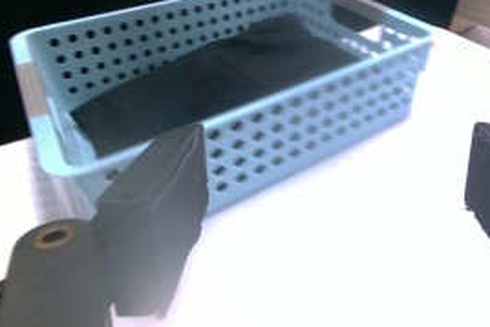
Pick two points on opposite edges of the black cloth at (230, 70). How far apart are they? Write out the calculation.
Actual size ≈ 24.6 cm
Edge pixels: (81, 127), (317, 38)
Size in the image = √((317 − 81)² + (127 − 38)²) = 252 px
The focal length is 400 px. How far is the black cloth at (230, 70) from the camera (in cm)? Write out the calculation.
Depth = focal length × actual size / size in the image = 400 × 24.6 / 252 = 39.0 cm
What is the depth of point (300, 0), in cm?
45.1
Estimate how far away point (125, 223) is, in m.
0.065
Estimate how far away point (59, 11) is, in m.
0.872
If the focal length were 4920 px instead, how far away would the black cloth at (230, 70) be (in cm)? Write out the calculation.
Depth = focal length × actual size / size in the image = 4920 × 24.6 / 252 = 480.3 cm
